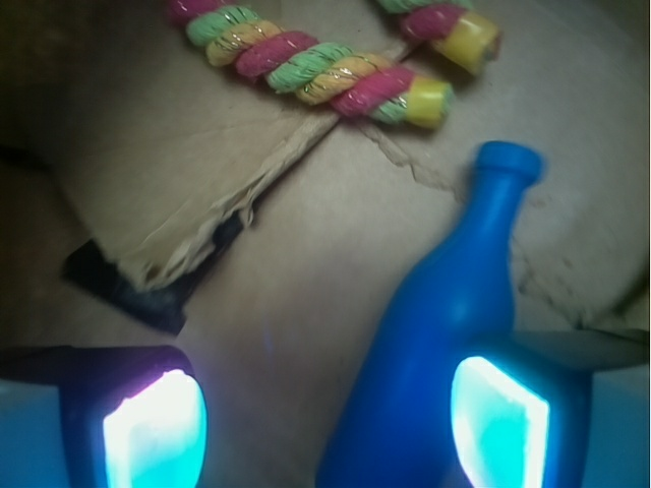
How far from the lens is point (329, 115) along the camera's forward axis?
0.103 m

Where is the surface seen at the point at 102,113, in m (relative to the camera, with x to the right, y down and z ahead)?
(-0.081, -0.053, 0.126)

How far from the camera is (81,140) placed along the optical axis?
5.02 inches

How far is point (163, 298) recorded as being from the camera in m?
0.119

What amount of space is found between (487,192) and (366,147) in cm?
3.9

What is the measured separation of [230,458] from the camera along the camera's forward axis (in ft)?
0.394

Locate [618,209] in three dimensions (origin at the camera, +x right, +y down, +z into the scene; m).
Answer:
(0.089, -0.011, 0.088)

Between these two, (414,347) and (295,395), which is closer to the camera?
(414,347)

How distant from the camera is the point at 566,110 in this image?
9.2cm

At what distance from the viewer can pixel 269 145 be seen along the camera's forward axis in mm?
111

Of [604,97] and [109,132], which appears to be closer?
[604,97]

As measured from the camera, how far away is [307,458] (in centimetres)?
11.5

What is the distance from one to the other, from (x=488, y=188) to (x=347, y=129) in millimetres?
46

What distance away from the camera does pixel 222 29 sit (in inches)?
3.81

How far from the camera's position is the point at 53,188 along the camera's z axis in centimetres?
12.9

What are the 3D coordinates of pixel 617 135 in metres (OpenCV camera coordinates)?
(0.089, -0.033, 0.088)

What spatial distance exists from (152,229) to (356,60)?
0.281 ft

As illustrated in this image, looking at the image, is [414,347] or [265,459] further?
[265,459]

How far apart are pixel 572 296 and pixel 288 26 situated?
0.123 m

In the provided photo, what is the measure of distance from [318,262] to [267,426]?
62 mm
